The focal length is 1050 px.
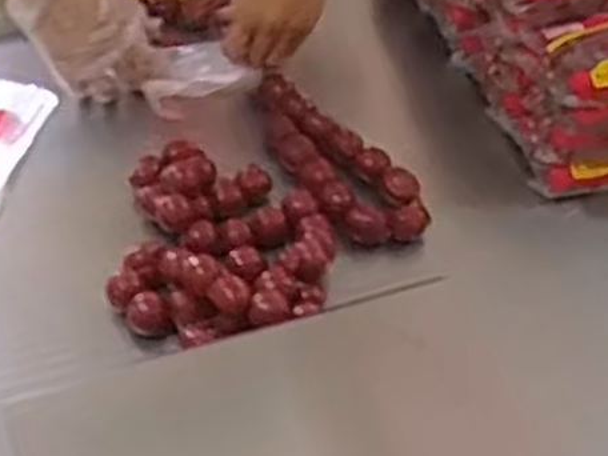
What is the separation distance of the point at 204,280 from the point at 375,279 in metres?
0.204

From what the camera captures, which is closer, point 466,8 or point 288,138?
point 288,138

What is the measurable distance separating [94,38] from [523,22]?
446 millimetres

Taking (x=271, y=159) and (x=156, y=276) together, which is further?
(x=271, y=159)

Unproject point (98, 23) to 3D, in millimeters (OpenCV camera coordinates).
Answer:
(-196, -195, 1010)

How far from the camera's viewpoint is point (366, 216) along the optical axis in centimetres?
98.0

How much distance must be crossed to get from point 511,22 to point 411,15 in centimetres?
15.0

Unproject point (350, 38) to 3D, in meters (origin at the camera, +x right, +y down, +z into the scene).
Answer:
(0.057, -0.234, 1.312)

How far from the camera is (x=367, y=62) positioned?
1.310 m

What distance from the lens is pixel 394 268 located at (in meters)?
0.991

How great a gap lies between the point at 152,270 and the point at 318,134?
229mm

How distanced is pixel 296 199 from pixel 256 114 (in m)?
0.101

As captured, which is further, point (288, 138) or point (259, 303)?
point (288, 138)

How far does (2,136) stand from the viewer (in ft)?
3.351

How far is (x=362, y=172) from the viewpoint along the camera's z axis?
3.241 feet

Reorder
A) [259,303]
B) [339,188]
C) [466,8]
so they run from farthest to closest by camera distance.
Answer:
[466,8] → [339,188] → [259,303]

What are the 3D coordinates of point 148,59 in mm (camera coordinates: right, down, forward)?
(-153, -166, 1041)

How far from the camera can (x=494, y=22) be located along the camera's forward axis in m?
1.156

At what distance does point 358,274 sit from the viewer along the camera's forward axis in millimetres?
994

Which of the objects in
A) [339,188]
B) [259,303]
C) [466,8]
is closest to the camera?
[259,303]

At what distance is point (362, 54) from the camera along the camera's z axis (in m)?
1.311

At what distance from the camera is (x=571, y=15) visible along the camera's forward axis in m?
1.055

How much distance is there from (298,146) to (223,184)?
80mm
